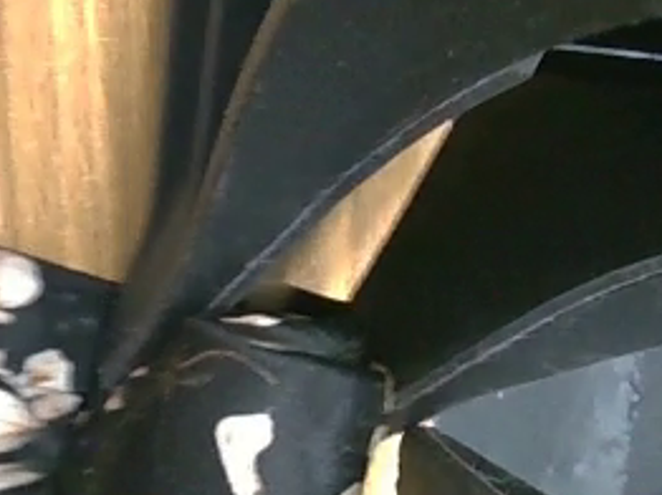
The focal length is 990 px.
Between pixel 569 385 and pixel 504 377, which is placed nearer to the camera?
pixel 504 377

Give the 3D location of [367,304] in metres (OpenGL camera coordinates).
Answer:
(0.005, -0.009, -0.164)

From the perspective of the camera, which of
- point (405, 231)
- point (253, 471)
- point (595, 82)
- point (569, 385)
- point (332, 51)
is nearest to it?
point (332, 51)

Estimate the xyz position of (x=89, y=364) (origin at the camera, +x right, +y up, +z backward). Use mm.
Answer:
(-40, -19, -158)

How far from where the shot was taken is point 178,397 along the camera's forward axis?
12.7 cm

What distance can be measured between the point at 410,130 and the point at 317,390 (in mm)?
39

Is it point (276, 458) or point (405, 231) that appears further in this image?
point (405, 231)

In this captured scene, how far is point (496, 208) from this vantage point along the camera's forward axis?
0.146 meters

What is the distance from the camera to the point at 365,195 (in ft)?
0.640

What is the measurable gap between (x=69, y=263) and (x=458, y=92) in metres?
0.088

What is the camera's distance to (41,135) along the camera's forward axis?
0.154 m

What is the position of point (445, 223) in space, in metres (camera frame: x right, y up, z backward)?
(0.017, 0.003, -0.156)

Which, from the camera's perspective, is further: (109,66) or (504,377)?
(109,66)

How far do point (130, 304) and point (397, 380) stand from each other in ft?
0.138

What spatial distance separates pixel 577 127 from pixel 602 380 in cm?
12.0

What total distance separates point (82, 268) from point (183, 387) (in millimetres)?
44

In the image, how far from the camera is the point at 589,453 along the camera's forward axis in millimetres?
250

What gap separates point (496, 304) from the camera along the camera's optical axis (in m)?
0.134

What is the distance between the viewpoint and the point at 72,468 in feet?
0.485

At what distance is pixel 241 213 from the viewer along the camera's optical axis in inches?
4.67

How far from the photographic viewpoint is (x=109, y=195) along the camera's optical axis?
163 mm

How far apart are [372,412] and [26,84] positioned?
0.074 m

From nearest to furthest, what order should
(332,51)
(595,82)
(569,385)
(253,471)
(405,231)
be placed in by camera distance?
1. (332,51)
2. (253,471)
3. (595,82)
4. (405,231)
5. (569,385)
